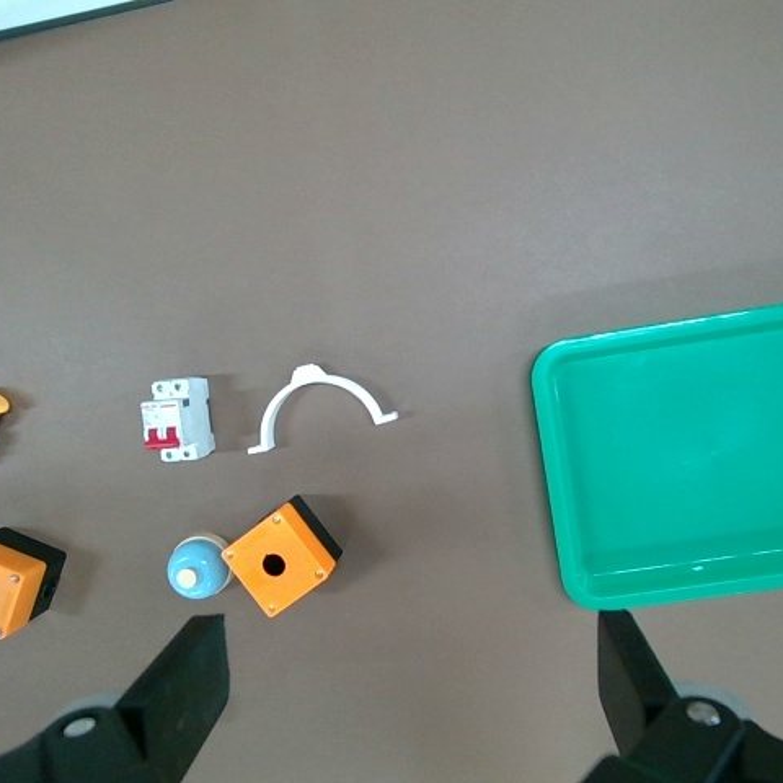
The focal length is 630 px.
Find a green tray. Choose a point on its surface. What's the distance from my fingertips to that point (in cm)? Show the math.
Where the fingertips would meet: pixel (412, 623), depth ≈ 16.4 cm
Green tray: pixel (728, 452), depth ≈ 60.9 cm
Ahead = object depth - fingertip depth = 60.9 - 16.4 = 44.5 cm
Right of the fingertips ≈ 27.6 cm
Down from the fingertips ≈ -0.3 cm
Total distance = √(ahead² + right² + down²) = √(44.5² + 27.6² + (-0.3)²) = 52.4 cm
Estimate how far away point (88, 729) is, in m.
0.102
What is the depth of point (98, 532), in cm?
66.3
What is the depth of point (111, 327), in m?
0.638
